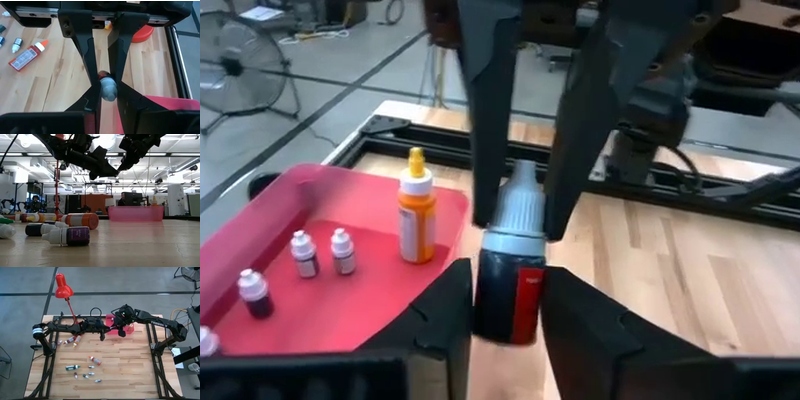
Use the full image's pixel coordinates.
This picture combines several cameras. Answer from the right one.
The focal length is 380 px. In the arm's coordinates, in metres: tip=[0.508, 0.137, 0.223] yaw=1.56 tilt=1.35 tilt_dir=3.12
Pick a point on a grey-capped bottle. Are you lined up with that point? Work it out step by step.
Grey-capped bottle: at (510, 257)
Going straight down, the gripper lands at: (510, 277)
Gap right in the image ≈ -0.002 m
Gap up in the image ≈ -0.007 m (measured parallel to the ground, though from here the point appears above the landing spot)
Image right, in the arm's axes = (cos(yaw), sin(yaw)) = (cos(1.56), sin(1.56)) = (0.011, 1.000)
Image up, in the arm's axes = (-sin(yaw), cos(yaw)) = (-1.000, 0.011)
Move = gap right · image right + gap up · image up = -0.002 · (0.011, 1.000) + (-0.007) · (-1.000, 0.011) = (0.007, -0.002) m
Goal = tip + move = (0.508, 0.137) + (0.007, -0.002) = (0.515, 0.135) m
Length of the move = √(0.007² + (-0.002)²) = 0.007 m
Lined up (within 0.02 m)? 0.007 < 0.02, so yes
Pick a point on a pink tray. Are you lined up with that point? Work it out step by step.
Pink tray: at (352, 295)
Going straight down, the gripper lands at: (510, 277)
Gap right in the image ≈ -0.112 m
Gap up in the image ≈ 0.165 m (measured parallel to the ground, though from here the point appears below the landing spot)
Image right, in the arm's axes = (cos(yaw), sin(yaw)) = (cos(1.56), sin(1.56)) = (0.011, 1.000)
Image up, in the arm's axes = (-sin(yaw), cos(yaw)) = (-1.000, 0.011)
Move = gap right · image right + gap up · image up = -0.112 · (0.011, 1.000) + 0.165 · (-1.000, 0.011) = (-0.166, -0.110) m
Goal = tip + move = (0.508, 0.137) + (-0.166, -0.110) = (0.342, 0.027) m
Length of the move = √((-0.166)² + (-0.110)²) = 0.199 m
Lined up (within 0.02 m)? 0.199 ≥ 0.02, so no
